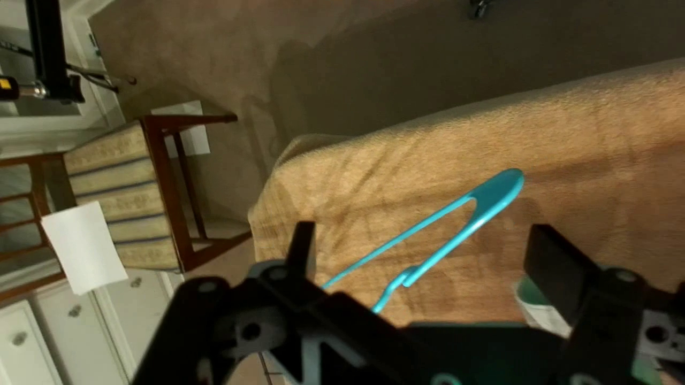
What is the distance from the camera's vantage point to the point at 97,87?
1739 mm

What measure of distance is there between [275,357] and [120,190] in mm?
1326

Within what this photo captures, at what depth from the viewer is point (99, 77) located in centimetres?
167.1

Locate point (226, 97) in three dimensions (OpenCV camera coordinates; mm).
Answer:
(-468, -382, 1543)

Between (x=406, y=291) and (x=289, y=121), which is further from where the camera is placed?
(x=289, y=121)

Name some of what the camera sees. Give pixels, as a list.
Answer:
- hanger (495, 193)

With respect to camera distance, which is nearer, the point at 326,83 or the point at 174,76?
the point at 326,83

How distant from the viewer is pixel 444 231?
0.521m

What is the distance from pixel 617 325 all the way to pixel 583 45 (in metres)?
1.189

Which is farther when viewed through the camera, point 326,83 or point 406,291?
point 326,83

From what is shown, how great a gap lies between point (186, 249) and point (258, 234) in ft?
2.304

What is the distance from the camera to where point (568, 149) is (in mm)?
443

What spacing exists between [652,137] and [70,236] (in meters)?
1.532

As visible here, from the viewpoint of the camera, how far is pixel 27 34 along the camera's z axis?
1.558 meters

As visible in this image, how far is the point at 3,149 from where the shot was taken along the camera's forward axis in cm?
135.9

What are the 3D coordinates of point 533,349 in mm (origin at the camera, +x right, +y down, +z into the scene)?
(42, 35, 88)

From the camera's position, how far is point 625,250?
446 mm

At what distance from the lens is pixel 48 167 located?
1.336 meters
